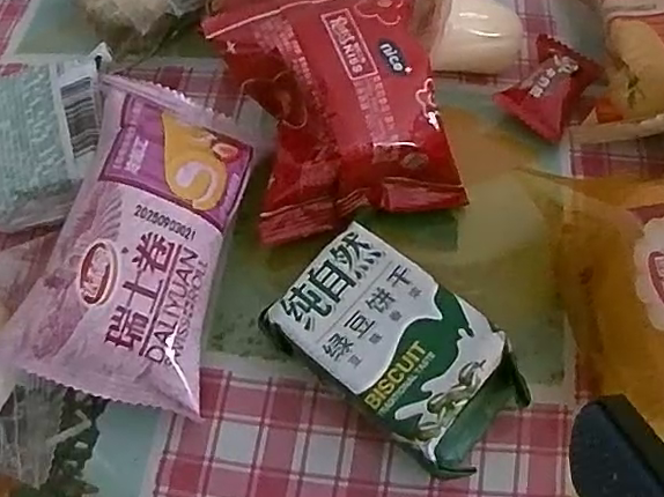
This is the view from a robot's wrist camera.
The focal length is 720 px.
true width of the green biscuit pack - 41 mm.
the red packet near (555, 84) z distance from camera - 249 mm.
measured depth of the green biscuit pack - 190 mm.
